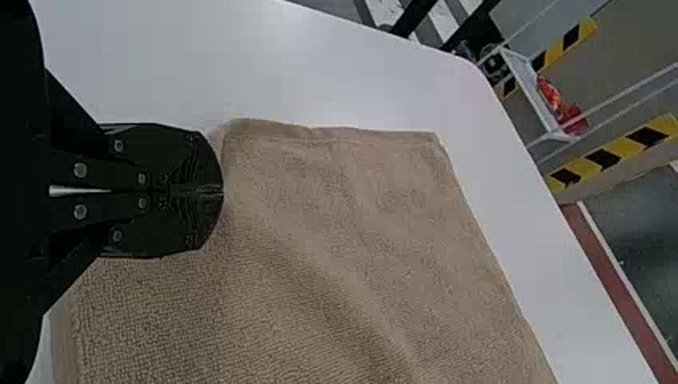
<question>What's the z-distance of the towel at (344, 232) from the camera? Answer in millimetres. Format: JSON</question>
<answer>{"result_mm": 252}</answer>
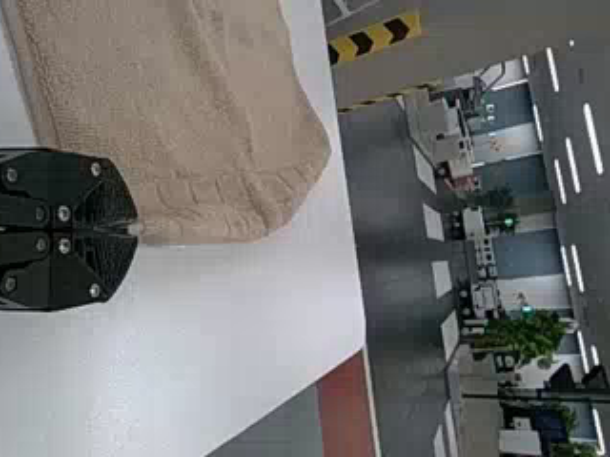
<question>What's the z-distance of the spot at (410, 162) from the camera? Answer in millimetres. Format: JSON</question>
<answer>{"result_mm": 6281}</answer>
